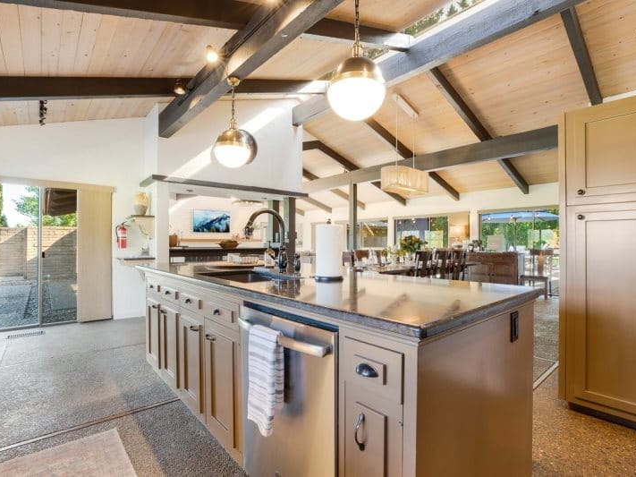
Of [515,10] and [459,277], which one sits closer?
[515,10]

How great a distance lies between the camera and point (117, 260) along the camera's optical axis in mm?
5230

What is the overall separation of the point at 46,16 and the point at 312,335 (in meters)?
2.96

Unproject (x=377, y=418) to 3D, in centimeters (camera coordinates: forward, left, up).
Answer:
(102, -17, -53)

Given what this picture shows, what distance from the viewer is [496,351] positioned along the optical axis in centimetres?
131

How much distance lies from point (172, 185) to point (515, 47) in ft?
16.4

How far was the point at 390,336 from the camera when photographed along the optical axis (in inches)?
38.8

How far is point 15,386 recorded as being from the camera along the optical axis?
275cm

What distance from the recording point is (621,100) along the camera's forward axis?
2.11 m

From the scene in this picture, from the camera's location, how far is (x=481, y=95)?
5.43 m

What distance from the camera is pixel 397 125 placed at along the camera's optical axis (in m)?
6.84

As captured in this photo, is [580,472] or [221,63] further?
[221,63]

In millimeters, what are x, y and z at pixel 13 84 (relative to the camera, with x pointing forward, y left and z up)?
(3147, 2857, 1444)

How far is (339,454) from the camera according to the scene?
45.3 inches

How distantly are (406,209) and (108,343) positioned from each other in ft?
28.1

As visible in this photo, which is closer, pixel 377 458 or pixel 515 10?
pixel 377 458

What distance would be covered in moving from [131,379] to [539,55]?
5920 mm

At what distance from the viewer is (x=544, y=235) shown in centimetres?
817

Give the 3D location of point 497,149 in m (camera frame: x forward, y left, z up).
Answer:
(6.11, -3.16, 1.58)

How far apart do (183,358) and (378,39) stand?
3.78 m

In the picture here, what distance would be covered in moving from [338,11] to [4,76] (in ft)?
10.6

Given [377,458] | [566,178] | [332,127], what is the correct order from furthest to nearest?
[332,127]
[566,178]
[377,458]

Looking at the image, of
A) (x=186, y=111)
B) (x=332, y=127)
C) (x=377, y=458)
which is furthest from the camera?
(x=332, y=127)
